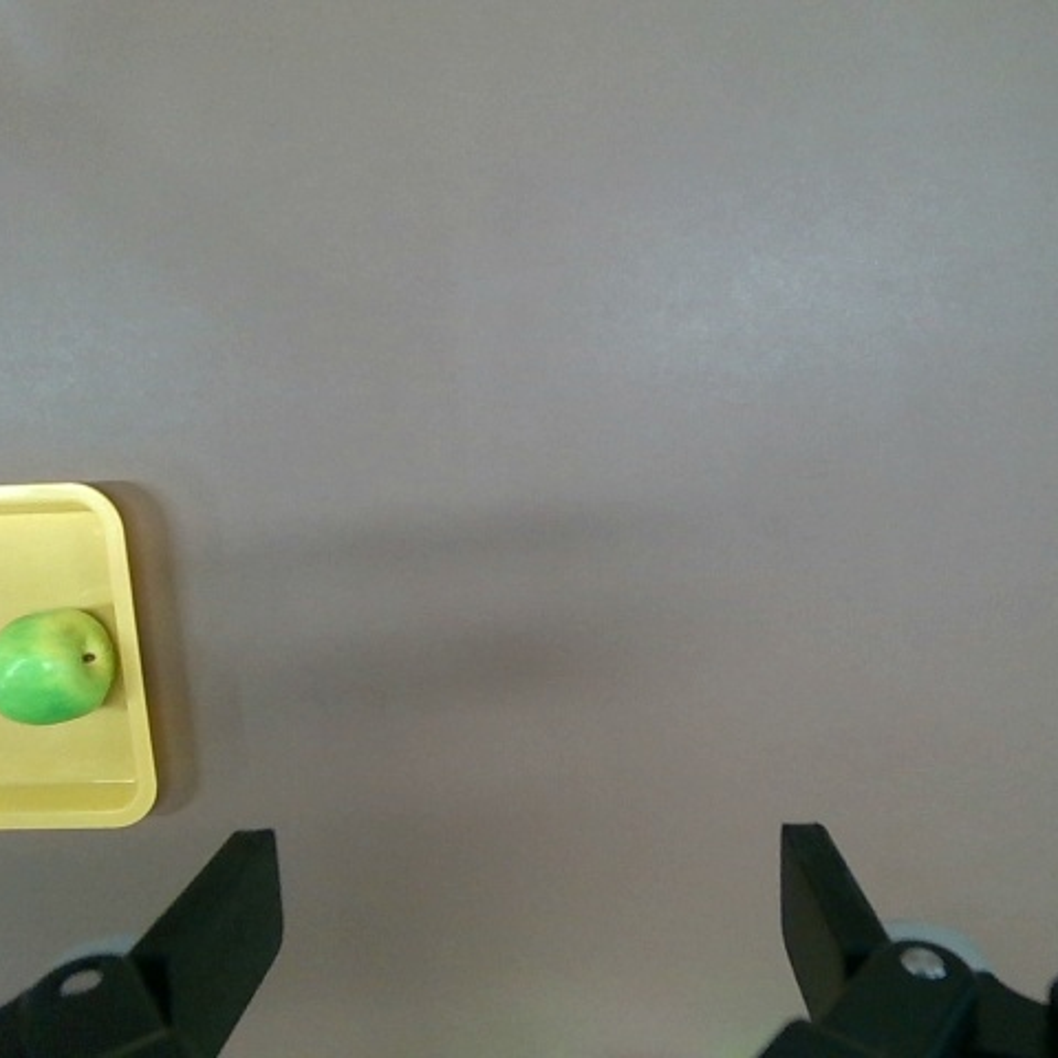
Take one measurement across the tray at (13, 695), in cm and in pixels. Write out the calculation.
Physical size ≈ 26.6 cm
Edge pixels: (7, 487), (17, 826)
Size in the image = √((17 − 7)² + (826 − 487)²) = 339 px
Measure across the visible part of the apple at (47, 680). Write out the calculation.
Physical size ≈ 7.9 cm
Edge pixels: (47, 611), (47, 724)
Size in the image = 724 − 611 = 113 px
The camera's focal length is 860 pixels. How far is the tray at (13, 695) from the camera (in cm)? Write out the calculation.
Distance = focal length × physical size / size in the image = 860 × 26.6 / 339 = 67.5 cm
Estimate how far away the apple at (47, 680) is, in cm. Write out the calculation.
Distance = focal length × physical size / size in the image = 860 × 7.9 / 113 = 60.1 cm
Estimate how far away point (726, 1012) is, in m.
0.675
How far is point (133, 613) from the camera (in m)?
0.618
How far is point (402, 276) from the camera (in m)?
0.596
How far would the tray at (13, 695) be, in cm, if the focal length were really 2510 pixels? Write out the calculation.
Distance = focal length × physical size / size in the image = 2510 × 26.6 / 339 = 196.9 cm
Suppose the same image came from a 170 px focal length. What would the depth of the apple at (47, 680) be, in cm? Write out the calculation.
Distance = focal length × physical size / size in the image = 170 × 7.9 / 113 = 11.9 cm
